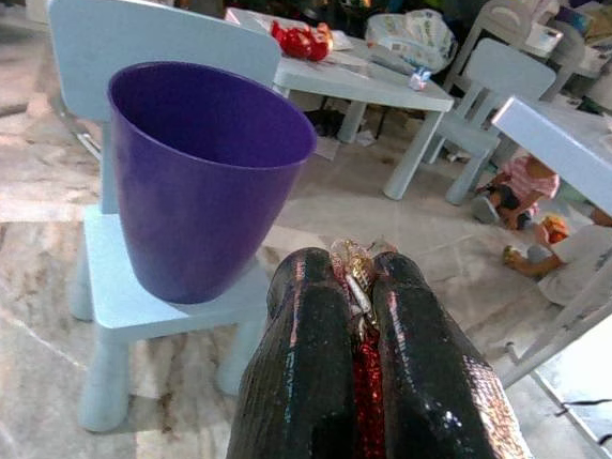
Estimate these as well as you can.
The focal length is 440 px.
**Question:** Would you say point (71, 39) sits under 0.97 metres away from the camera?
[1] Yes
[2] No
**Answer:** [1] Yes

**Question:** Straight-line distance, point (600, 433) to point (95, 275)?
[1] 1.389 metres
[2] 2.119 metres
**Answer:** [1] 1.389 metres

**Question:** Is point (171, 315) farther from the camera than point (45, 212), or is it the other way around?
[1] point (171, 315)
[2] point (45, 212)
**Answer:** [2] point (45, 212)

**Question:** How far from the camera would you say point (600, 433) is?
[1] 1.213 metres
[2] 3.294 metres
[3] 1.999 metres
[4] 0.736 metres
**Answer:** [1] 1.213 metres

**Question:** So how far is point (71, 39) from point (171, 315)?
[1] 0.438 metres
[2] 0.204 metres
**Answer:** [1] 0.438 metres

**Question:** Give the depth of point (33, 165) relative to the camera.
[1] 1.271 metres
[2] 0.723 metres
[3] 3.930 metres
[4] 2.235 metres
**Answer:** [1] 1.271 metres

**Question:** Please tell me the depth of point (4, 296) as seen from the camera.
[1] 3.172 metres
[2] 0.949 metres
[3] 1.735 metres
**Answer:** [2] 0.949 metres

